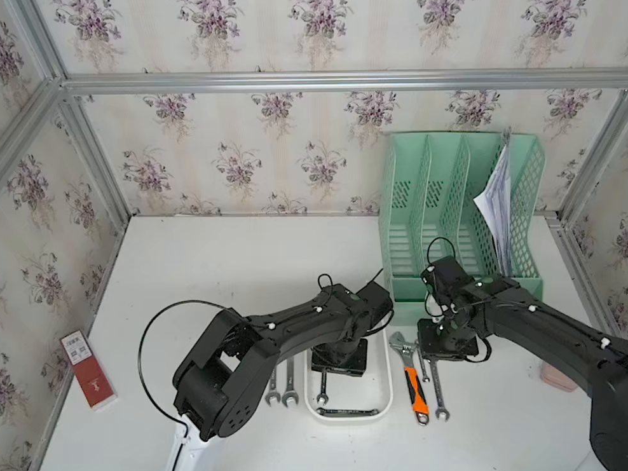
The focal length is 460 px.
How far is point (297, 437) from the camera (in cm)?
87.9
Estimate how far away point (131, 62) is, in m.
0.950
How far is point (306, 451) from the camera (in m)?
0.862
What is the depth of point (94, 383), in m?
0.915
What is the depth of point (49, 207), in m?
0.957
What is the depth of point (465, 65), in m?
0.983
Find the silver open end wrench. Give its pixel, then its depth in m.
(442, 410), 0.894 m
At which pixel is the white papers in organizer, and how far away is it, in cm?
(494, 199), 88.3 cm
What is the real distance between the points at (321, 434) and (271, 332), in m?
0.386
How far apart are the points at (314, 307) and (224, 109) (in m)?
0.609
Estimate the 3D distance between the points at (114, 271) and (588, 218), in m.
1.199
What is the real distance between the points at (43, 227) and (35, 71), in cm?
30.5
